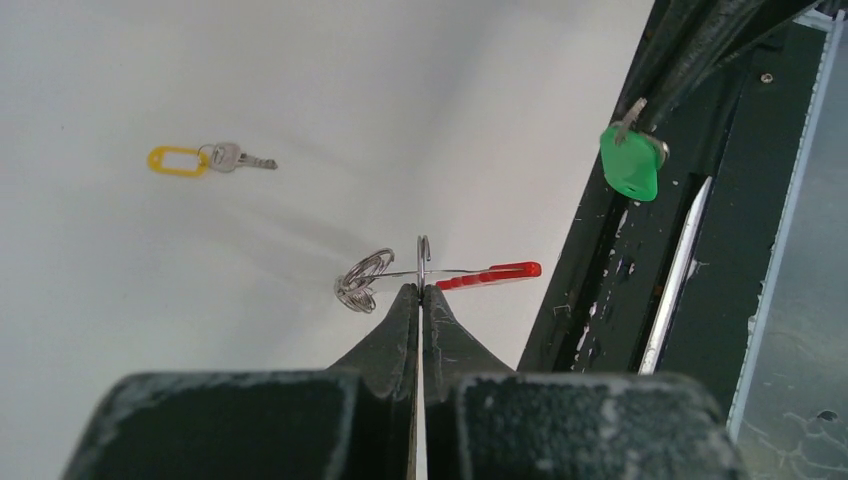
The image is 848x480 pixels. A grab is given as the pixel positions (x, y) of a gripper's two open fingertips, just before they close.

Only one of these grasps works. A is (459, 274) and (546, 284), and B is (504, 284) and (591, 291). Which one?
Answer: A

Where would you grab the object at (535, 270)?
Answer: [[499, 254], [504, 298]]

